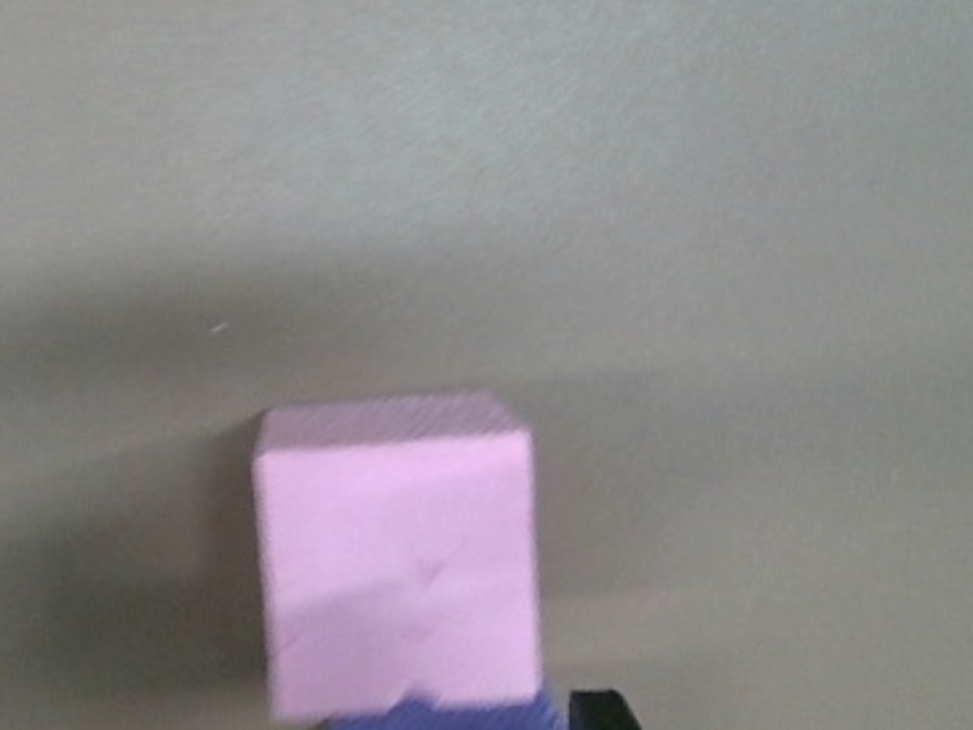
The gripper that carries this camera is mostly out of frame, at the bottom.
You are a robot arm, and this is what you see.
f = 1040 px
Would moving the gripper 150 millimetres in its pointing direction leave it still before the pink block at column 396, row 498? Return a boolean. False
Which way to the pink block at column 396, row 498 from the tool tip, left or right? Right.
